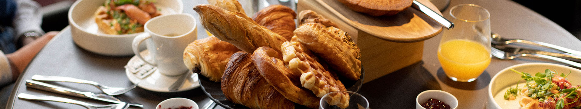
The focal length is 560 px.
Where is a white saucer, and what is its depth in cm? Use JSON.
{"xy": [159, 79], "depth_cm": 98.7}
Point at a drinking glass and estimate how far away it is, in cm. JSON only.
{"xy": [466, 43], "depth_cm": 96.2}
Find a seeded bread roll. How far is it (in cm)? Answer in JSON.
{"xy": [332, 48], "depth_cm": 82.0}
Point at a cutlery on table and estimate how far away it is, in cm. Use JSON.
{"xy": [86, 81], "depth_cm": 96.7}
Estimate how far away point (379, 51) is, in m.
0.980
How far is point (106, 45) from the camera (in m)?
1.076
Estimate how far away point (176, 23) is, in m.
1.013
